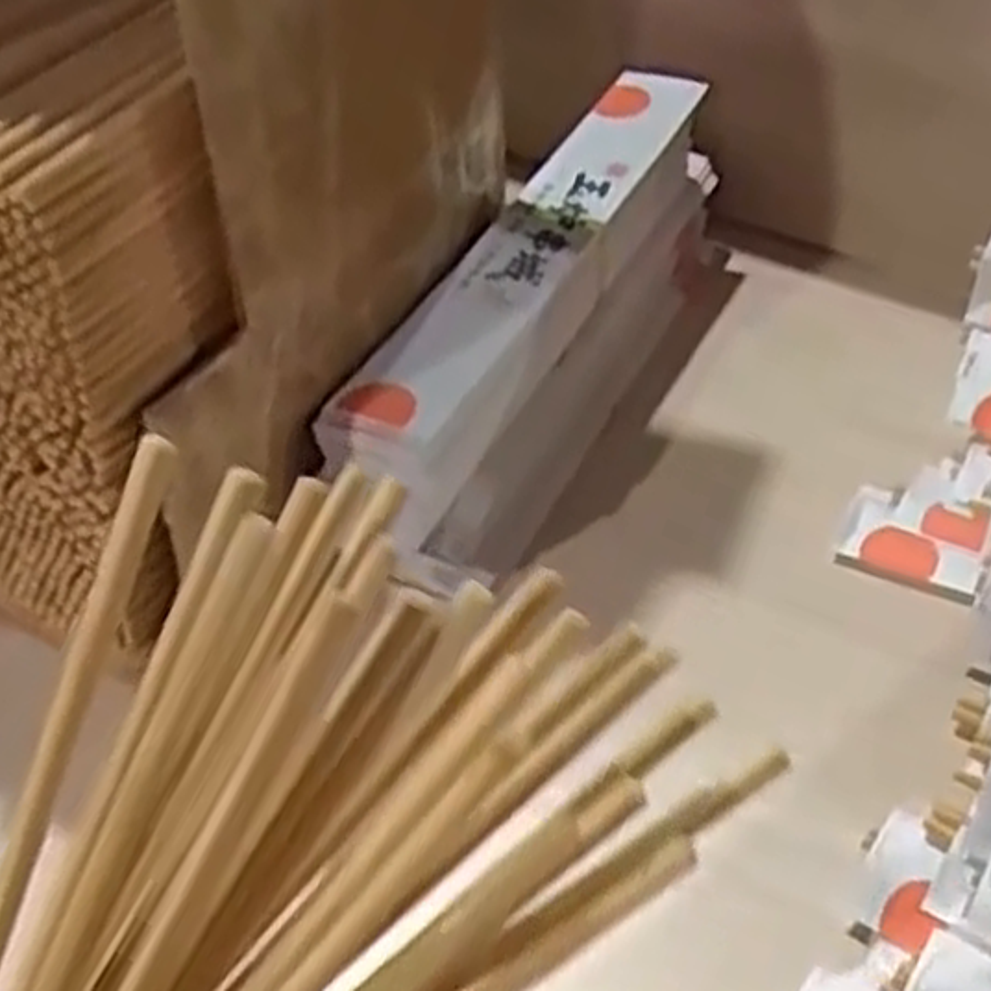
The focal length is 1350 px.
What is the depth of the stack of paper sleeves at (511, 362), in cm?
61.0
